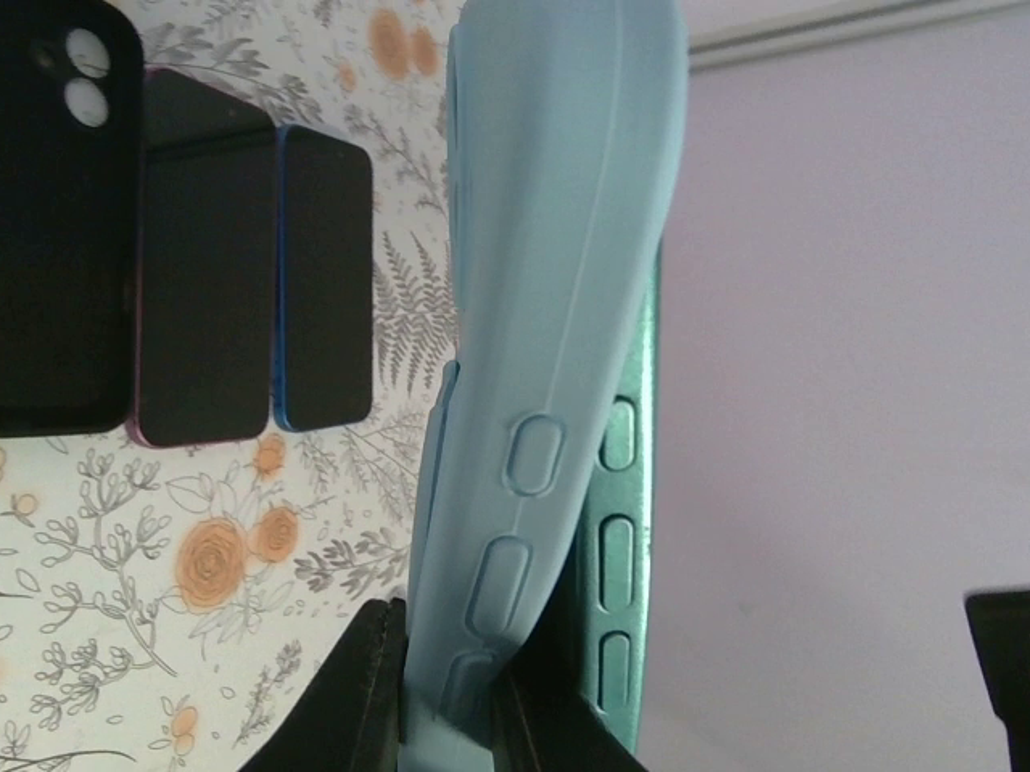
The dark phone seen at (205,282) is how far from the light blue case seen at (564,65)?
26.1 cm
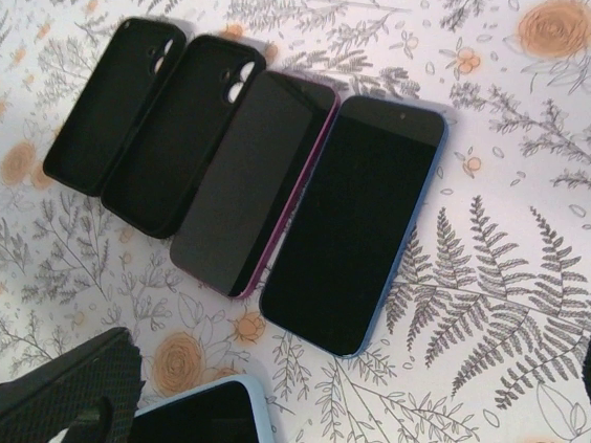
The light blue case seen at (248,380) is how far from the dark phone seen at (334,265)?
8.3 cm
